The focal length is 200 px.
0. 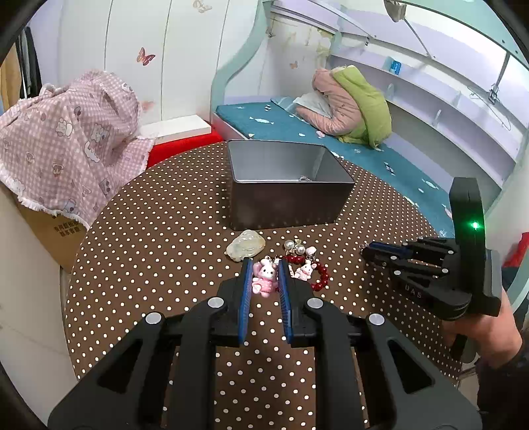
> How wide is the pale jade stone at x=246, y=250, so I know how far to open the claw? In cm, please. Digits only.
2.7
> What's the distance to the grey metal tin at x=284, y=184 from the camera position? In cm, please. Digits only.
19.7
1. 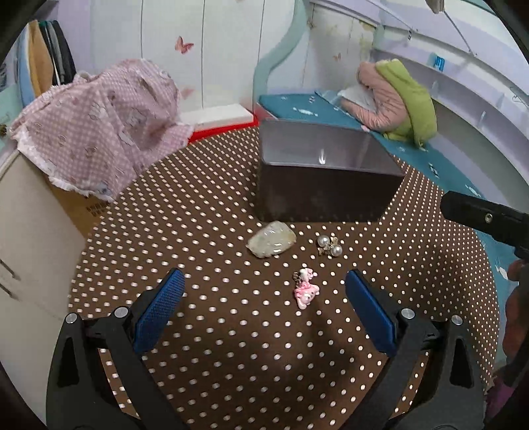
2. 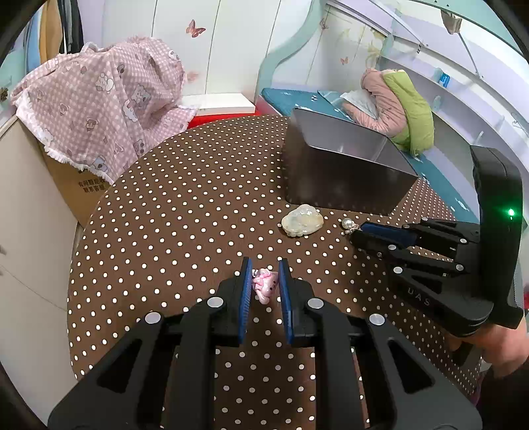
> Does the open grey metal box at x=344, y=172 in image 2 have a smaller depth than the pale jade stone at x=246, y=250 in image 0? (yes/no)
Yes
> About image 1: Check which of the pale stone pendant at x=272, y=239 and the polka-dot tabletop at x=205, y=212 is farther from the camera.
polka-dot tabletop
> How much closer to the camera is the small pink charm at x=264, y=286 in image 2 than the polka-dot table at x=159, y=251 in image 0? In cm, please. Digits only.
7.3
